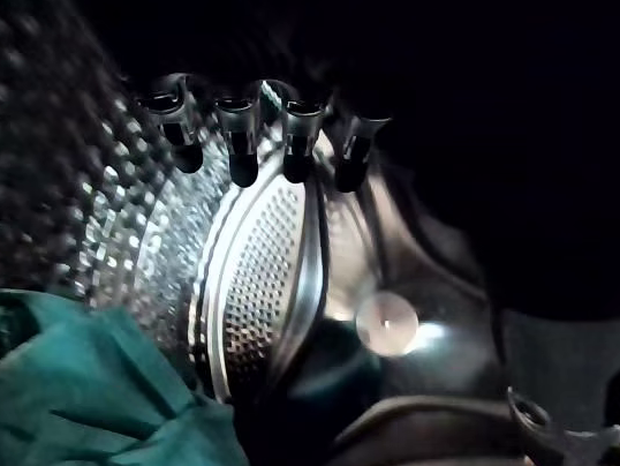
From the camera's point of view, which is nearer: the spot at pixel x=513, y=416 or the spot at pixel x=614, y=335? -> The spot at pixel x=614, y=335 sits closer.
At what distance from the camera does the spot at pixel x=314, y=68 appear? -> Roughly 0.065 meters.
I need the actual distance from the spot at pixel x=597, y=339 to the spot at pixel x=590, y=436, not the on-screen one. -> The distance is about 0.041 meters.
